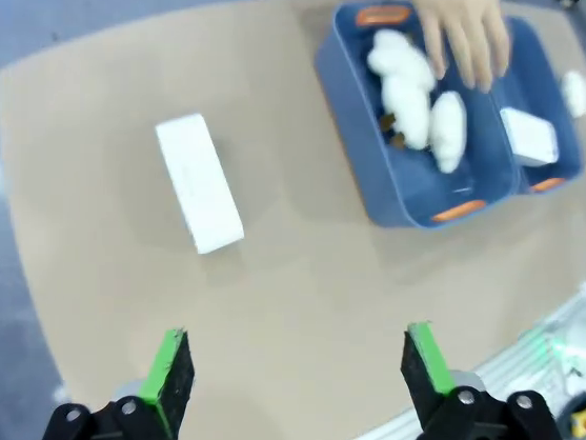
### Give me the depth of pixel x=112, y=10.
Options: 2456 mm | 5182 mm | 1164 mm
1164 mm

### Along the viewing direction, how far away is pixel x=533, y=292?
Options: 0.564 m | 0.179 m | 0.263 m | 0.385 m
0.564 m

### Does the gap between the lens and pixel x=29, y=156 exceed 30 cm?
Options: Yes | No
Yes

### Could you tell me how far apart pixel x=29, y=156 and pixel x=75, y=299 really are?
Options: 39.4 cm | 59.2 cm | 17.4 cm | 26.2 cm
17.4 cm

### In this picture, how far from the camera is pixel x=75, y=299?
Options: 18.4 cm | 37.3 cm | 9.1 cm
37.3 cm

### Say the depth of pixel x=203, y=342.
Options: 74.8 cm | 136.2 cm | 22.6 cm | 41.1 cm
41.1 cm

